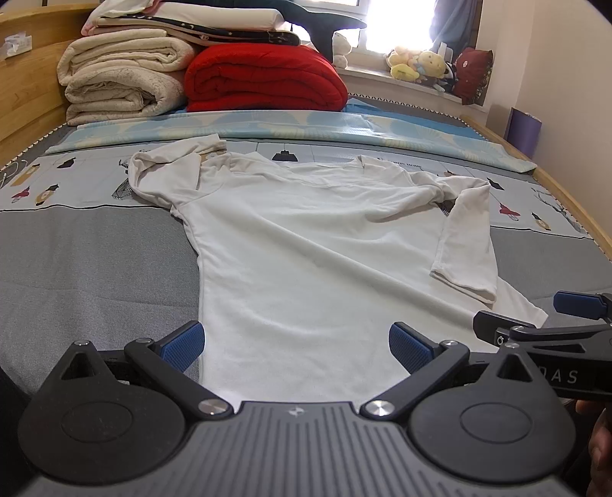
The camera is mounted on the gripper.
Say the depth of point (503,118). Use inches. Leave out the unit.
49.3
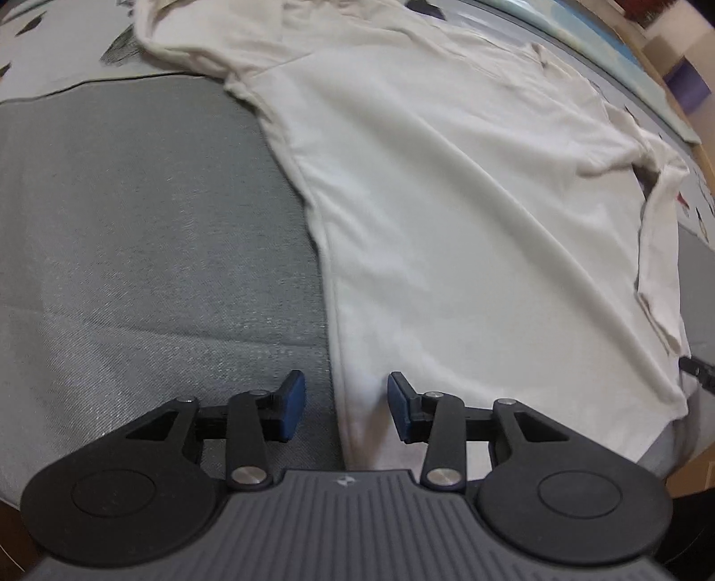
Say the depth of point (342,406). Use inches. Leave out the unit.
6.6
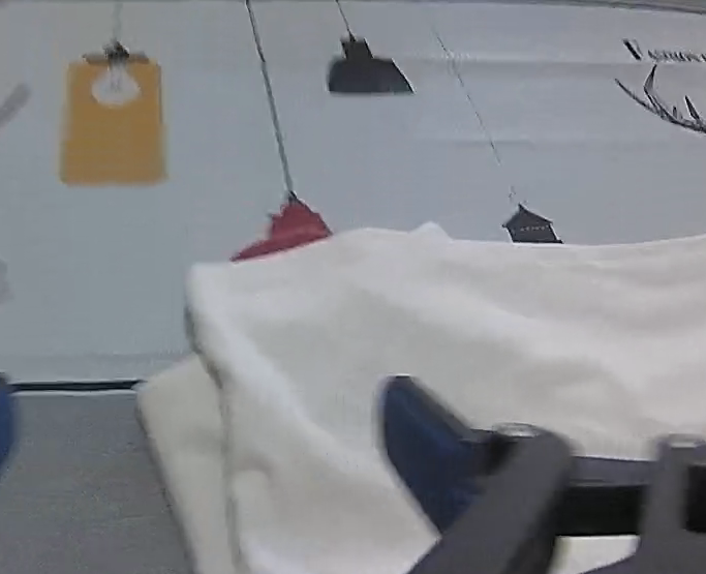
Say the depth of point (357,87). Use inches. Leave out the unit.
19.9
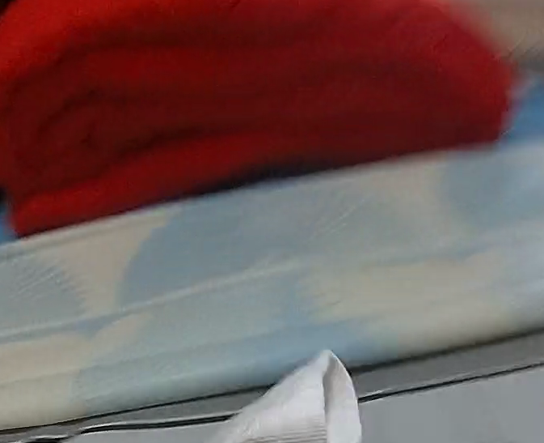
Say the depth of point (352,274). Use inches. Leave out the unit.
19.0
